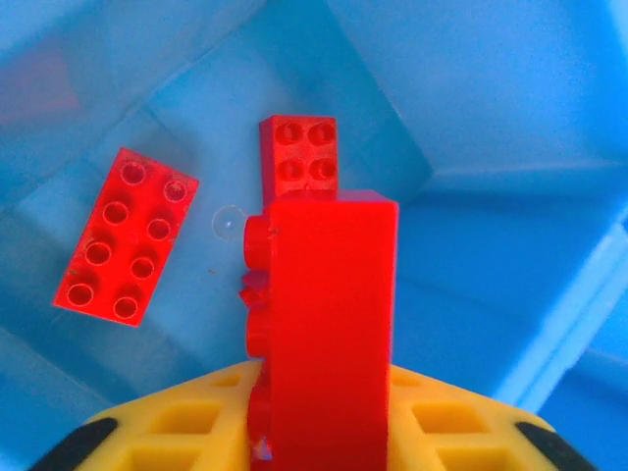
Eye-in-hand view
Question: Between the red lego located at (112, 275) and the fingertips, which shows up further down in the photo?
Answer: The fingertips

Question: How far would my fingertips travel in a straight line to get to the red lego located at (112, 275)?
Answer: About 3.7 in

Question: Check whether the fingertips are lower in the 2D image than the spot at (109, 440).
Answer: No

